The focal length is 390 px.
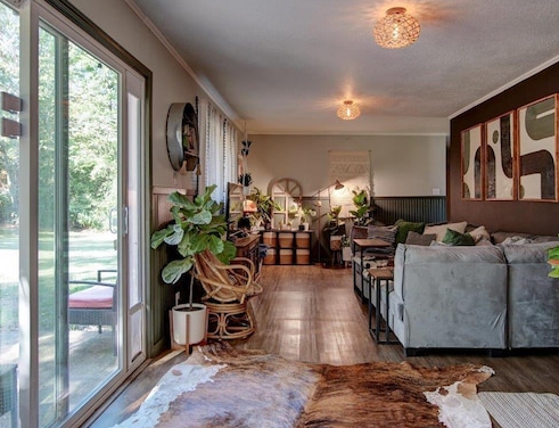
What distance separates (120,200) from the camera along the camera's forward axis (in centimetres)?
274

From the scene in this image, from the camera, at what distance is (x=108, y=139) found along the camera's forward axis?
8.54ft

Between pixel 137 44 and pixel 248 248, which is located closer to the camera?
pixel 137 44

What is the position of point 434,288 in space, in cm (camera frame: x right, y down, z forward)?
(125, 60, 313)

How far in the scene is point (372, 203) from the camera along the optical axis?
8.17 meters

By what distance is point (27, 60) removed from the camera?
5.81ft

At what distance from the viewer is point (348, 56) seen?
3638 millimetres

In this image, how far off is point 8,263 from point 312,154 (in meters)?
6.94

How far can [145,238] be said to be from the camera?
3.09 meters

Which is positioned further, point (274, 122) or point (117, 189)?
point (274, 122)

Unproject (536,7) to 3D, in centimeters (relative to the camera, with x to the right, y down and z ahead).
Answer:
(184, -148, 268)

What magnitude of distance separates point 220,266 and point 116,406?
1420 mm

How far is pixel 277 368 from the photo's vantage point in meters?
2.92

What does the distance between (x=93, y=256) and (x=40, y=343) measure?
2.07 ft

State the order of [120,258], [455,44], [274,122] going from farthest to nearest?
[274,122] → [455,44] → [120,258]

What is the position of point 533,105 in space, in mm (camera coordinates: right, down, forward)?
(2770, -1187, 4130)

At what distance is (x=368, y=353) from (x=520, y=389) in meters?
1.09

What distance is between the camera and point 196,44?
345cm

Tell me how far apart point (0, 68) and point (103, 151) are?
2.93 feet

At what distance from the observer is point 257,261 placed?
590cm

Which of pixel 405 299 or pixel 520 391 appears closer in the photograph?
pixel 520 391

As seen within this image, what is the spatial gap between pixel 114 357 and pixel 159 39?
8.22ft

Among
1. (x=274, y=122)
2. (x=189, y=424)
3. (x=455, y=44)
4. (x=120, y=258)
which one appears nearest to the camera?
(x=189, y=424)
